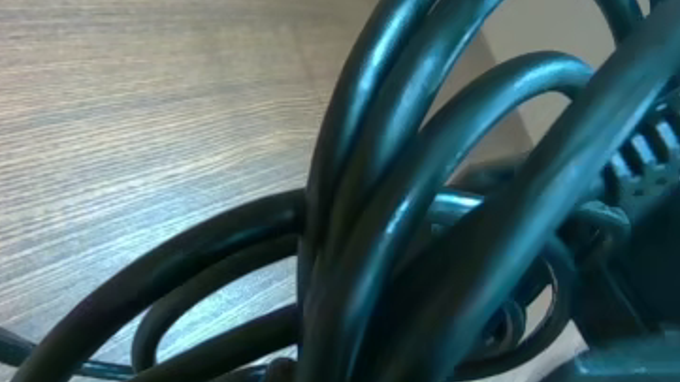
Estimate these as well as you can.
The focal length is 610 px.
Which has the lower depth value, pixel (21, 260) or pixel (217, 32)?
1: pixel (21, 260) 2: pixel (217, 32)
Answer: 1
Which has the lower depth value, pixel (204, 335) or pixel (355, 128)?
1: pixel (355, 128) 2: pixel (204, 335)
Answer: 1
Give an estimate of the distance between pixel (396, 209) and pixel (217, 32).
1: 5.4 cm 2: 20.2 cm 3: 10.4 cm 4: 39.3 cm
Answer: 4
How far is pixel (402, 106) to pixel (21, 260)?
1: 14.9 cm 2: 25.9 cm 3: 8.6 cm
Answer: 2
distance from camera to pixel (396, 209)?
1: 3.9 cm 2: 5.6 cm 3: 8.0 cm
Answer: 3
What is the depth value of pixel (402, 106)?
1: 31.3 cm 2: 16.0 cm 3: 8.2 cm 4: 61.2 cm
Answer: 3
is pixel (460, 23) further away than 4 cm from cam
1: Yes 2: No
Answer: 1
